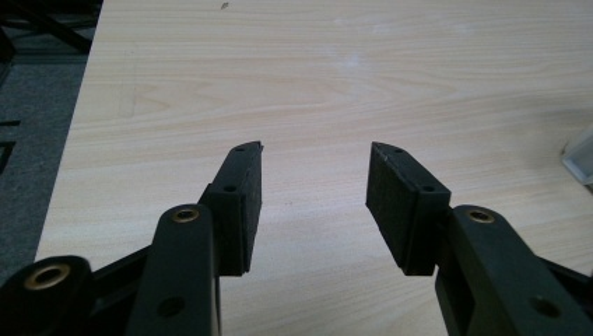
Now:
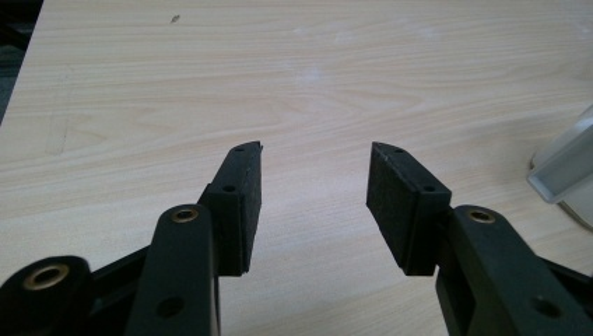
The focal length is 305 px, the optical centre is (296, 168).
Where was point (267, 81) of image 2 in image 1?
[311, 65]
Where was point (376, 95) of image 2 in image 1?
[413, 83]
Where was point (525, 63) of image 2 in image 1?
[558, 61]
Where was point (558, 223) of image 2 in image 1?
[590, 206]
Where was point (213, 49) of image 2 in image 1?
[260, 34]
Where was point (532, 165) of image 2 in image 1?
[563, 152]
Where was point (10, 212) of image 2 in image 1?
[93, 162]
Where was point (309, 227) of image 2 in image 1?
[354, 193]
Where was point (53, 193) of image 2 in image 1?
[128, 149]
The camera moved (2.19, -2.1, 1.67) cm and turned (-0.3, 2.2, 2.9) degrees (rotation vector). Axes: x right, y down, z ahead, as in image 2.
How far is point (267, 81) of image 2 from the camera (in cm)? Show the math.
Match in image 1: (311, 65)
Lens distortion: small
Without the rotation = (311, 65) rotated by (0.3, -2.2, -2.9) degrees = (294, 63)
Parallax in x = 294 - 267 = 27 px
Pixels from centre = 294 - 296 = -2 px
Depth = (focal length * move right - pixels from centre * move ahead) / parallax = (305 * 2.19 - (-2) * 1.67) / 27 = (667.95 - (-3.34)) / 27 = 671.29 / 27 = 24.9 cm
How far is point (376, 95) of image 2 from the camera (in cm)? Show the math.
Match in image 1: (413, 83)
Lens distortion: small
Without the rotation = (413, 83) rotated by (0.3, -2.2, -2.9) degrees = (396, 77)
Parallax in x = 396 - 376 = 20 px
Pixels from centre = 396 - 296 = 100 px
Depth = (focal length * move right - pixels from centre * move ahead) / parallax = (305 * 2.19 - 100 * 1.67) / 20 = (667.95 - 167) / 20 = 500.95 / 20 = 25.0 cm
